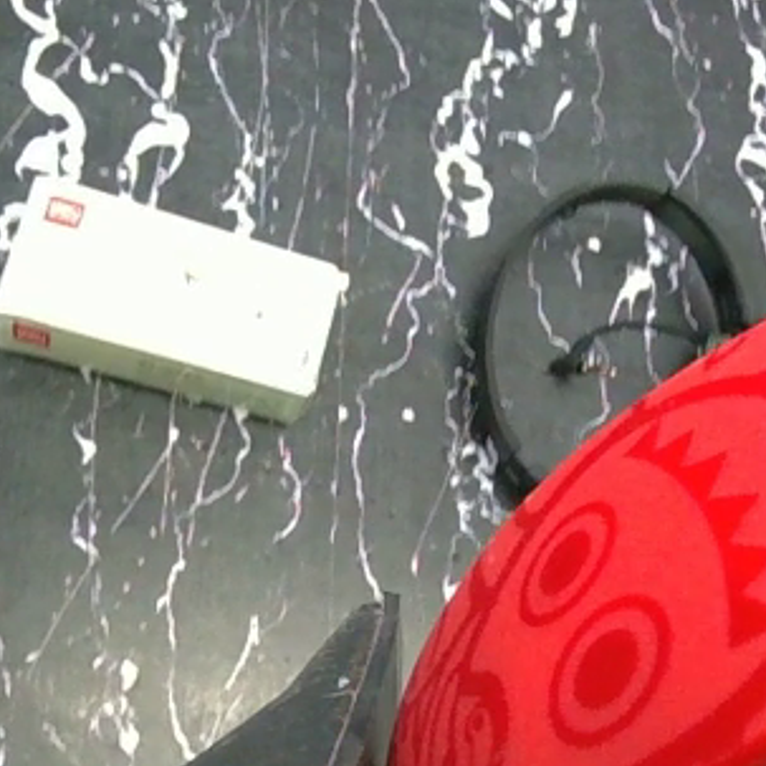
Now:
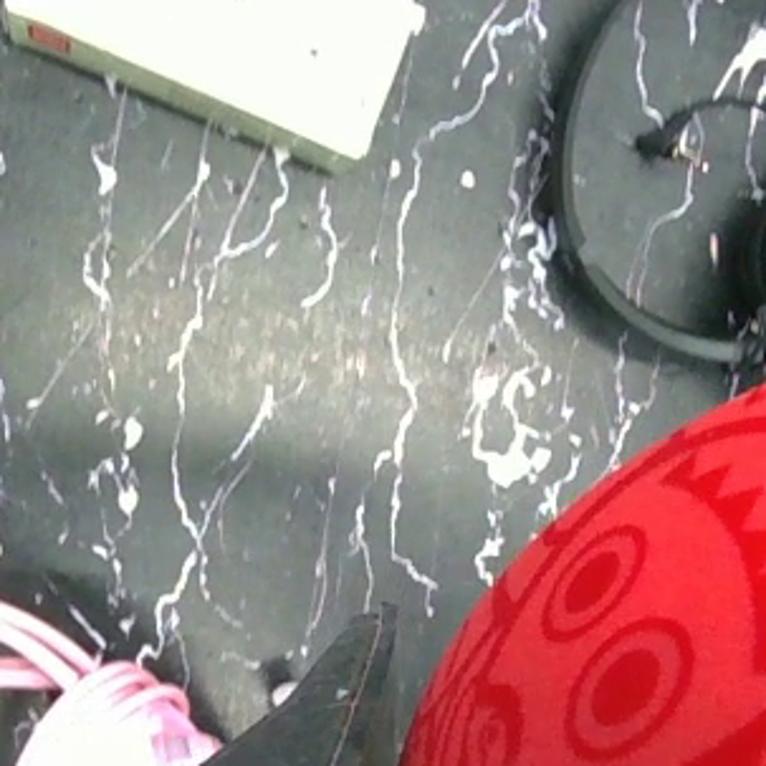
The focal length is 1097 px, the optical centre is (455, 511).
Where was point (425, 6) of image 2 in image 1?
[349, 275]
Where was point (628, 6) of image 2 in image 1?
[519, 261]
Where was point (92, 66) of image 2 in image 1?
[69, 360]
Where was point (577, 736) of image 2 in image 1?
on the gripper
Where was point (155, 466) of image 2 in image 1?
[152, 704]
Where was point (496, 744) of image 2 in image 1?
on the gripper
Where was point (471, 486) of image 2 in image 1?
hidden
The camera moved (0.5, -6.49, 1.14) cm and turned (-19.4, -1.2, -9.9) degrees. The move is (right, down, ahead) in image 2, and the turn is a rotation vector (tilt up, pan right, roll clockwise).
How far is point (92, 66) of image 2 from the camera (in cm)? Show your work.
Same point in image 1: (69, 360)
Lens distortion: small
Without the rotation = (69, 360) rotated by (19.4, 1.2, 9.9) degrees = (118, -123)
Disparity in y = -123 - 66 = -189 px
Pixels from centre = -123 - 511 = -634 px
Depth = (focal length * move down - pixels from centre * move ahead) / disparity = (1097 * (-6.49) - (-634) * 1.14) / (-189) = (-7119.53 - (-722.76)) / (-189) = -6396.77 / (-189) = 33.8 cm
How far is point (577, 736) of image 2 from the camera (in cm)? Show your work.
Same point in image 1: it moves with the camera, so can't triangulate
Depth by eye: about 6.4 cm
